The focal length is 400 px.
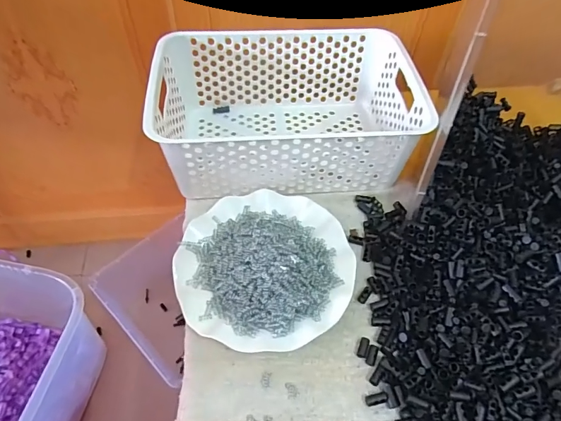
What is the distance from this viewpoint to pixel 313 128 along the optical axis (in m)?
0.577

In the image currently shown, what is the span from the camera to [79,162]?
2.708 ft

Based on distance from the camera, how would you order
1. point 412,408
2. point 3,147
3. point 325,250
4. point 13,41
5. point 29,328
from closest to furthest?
1. point 412,408
2. point 325,250
3. point 13,41
4. point 3,147
5. point 29,328

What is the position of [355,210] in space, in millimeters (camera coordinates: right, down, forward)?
(92, 0, 489)

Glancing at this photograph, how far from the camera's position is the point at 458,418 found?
13.34 inches

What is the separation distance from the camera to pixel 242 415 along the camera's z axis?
1.156ft

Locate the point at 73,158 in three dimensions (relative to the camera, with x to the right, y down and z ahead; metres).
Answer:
(-0.424, -0.106, 0.816)

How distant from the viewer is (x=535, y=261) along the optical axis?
15.21 inches

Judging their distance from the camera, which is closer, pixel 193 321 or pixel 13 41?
pixel 193 321

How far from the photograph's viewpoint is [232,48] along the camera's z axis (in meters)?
0.530

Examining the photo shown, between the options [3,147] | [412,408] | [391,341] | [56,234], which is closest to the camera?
[412,408]

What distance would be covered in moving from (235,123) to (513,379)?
17.49 inches

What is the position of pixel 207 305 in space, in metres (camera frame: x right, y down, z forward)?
(-0.072, 0.094, 0.395)

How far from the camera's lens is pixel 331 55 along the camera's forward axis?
0.549m

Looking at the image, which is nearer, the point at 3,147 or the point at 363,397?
the point at 363,397

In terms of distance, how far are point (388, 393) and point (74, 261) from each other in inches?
33.64

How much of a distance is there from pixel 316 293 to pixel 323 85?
32.4 cm

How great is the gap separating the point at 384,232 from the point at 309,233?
0.277 feet

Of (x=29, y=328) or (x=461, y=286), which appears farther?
(x=29, y=328)

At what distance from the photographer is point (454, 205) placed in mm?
421

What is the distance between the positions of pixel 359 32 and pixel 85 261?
2.673ft

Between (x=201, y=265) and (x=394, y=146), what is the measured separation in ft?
0.799

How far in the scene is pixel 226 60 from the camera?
540 mm
